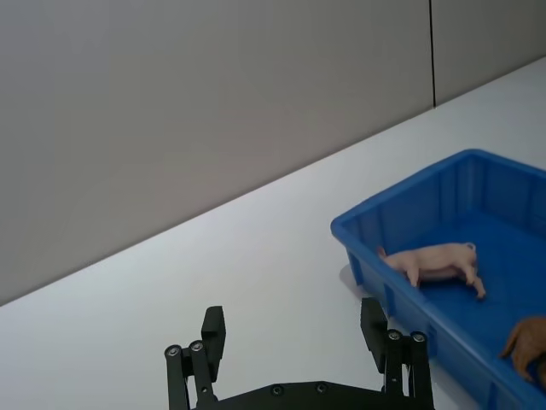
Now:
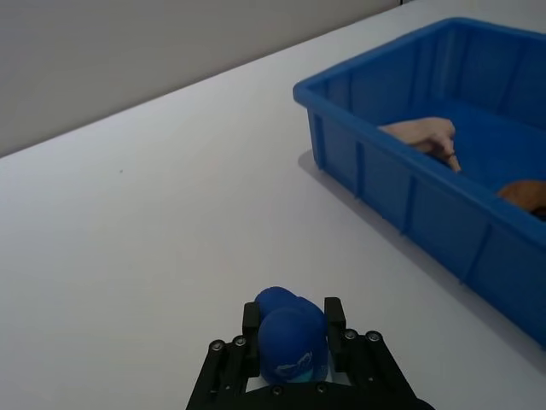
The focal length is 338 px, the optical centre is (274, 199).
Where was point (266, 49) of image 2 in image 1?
[311, 157]
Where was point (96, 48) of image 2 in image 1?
[174, 172]
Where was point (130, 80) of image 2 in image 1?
[198, 193]
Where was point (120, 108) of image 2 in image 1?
[190, 215]
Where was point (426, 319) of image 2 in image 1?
out of view
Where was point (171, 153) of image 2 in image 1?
[232, 263]
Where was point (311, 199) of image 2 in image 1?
[351, 315]
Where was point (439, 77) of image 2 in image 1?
[465, 195]
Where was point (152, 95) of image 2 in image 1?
[215, 202]
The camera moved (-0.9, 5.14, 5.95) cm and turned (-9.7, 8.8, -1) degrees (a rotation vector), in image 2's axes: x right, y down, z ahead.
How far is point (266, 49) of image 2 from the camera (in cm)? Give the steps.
Match in image 1: (311, 157)
Lens distortion: small
With the camera's turn undone = (311, 157) rotated by (9.7, -8.8, 1) degrees = (260, 98)
Shift in y = 98 - 49 = 49 px
Pixels from centre = 98 - 199 = -101 px
Depth = (focal length × move down - pixels from centre × move ahead) / shift = (338 × 5.14 - (-101) × 5.95) / 49 = (1737.32 - (-600.95)) / 49 = 2338.27 / 49 = 47.7 cm
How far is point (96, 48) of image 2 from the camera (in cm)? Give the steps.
Match in image 1: (174, 172)
Lens distortion: small
With the camera's turn undone = (174, 172) rotated by (9.7, -8.8, 1) degrees = (111, 107)
Shift in y = 107 - 48 = 59 px
Pixels from centre = 107 - 199 = -92 px
Depth = (focal length × move down - pixels from centre × move ahead) / shift = (338 × 5.14 - (-92) × 5.95) / 59 = (1737.32 - (-547.4)) / 59 = 2284.72 / 59 = 38.7 cm
